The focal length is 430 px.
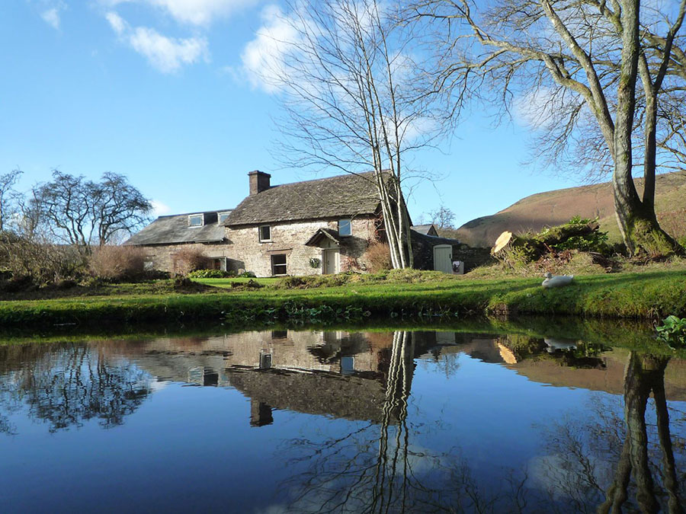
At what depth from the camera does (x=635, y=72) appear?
38.4 feet

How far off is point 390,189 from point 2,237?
15614 mm

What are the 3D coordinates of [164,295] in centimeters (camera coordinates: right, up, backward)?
(-644, -137, -1552)

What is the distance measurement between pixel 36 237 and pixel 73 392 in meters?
15.8

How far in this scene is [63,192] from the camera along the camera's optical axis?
134 ft

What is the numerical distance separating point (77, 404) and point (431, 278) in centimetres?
1301

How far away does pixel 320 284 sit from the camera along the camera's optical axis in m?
17.2

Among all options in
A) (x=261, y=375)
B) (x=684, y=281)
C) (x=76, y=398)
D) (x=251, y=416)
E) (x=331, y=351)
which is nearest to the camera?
(x=251, y=416)

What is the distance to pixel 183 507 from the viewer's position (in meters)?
1.79

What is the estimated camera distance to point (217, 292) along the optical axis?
53.7ft

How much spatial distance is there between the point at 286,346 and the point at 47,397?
2.84m

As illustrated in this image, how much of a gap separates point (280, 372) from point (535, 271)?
11.5 m

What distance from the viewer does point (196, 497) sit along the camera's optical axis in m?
1.88

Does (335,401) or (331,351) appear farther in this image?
(331,351)

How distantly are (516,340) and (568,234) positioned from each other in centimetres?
1057

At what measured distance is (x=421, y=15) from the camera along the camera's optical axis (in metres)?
15.0

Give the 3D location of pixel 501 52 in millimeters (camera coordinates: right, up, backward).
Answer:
(5382, 6917, -14594)

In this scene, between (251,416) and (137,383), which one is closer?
(251,416)

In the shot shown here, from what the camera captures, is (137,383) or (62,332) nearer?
(137,383)

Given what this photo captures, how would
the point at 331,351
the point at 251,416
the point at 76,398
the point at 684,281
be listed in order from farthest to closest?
the point at 684,281 → the point at 331,351 → the point at 76,398 → the point at 251,416

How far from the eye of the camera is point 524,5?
1425 cm

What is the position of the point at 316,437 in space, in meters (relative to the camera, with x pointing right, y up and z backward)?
(-0.15, -1.06, -2.52)

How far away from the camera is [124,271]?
21.7m
